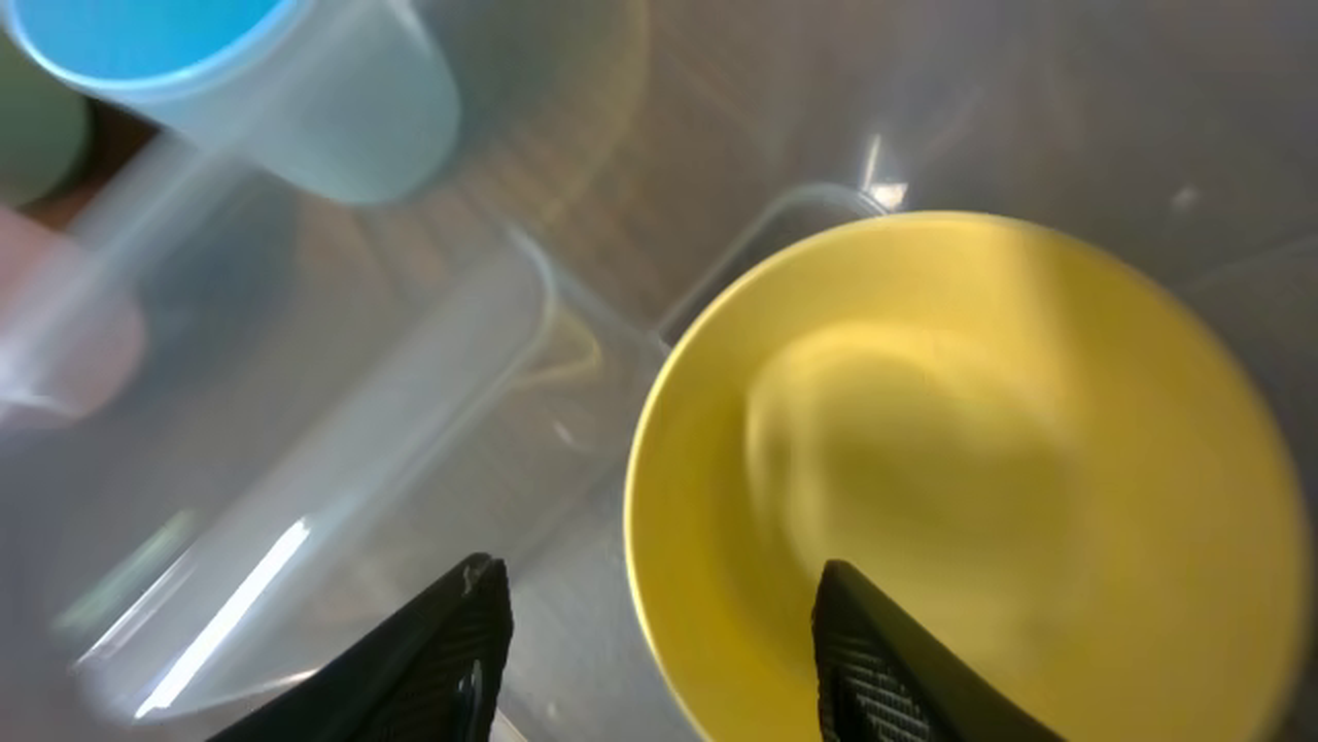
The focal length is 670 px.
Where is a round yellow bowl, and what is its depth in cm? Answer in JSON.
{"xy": [950, 413], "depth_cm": 16.3}
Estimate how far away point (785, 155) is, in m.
0.203
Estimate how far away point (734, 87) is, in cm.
20.8
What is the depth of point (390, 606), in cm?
19.1
